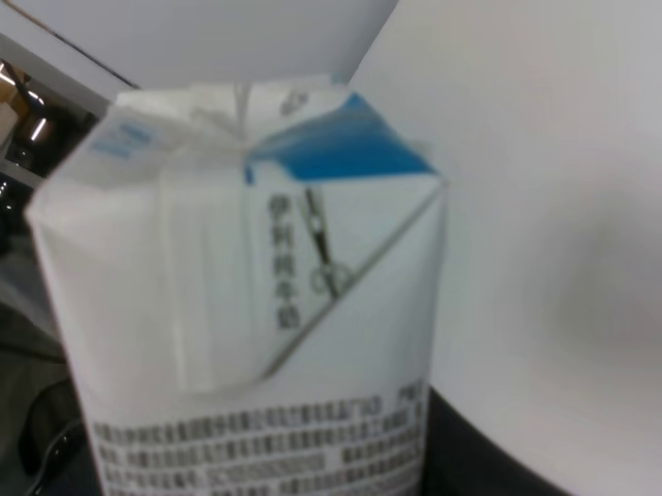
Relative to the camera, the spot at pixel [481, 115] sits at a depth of 550 millimetres.
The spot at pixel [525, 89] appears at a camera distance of 524 millimetres.
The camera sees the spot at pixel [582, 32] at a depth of 505 millimetres.
